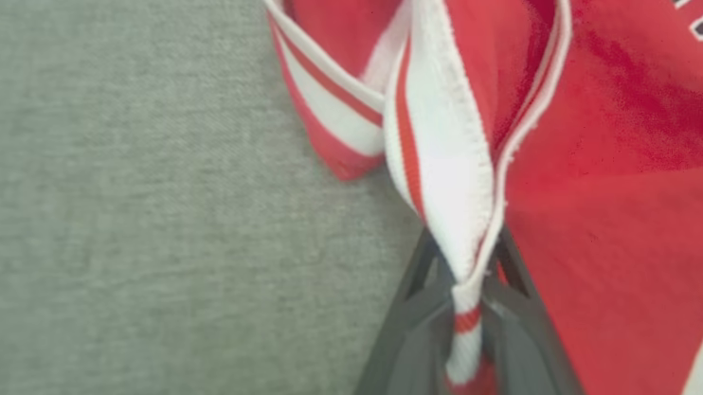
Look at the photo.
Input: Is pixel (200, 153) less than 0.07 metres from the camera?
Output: no
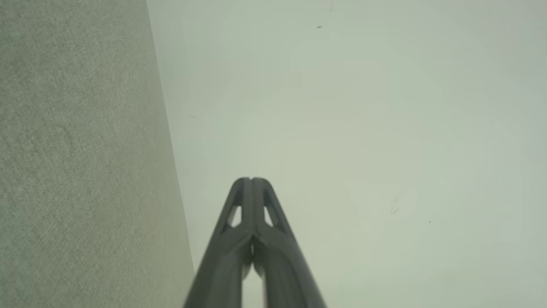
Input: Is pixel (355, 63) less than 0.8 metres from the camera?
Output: yes
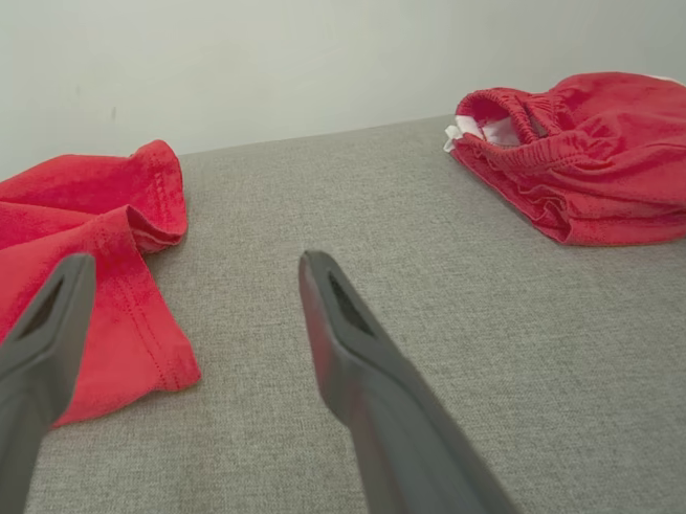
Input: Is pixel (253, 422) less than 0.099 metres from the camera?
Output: no
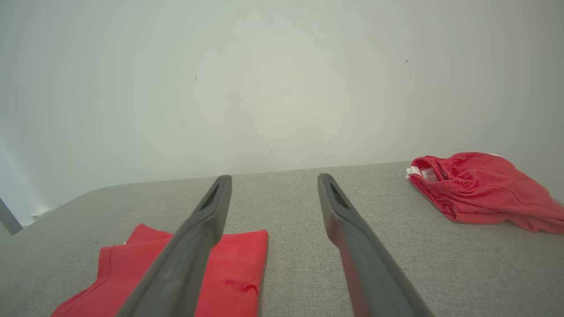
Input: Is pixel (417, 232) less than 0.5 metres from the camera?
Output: yes
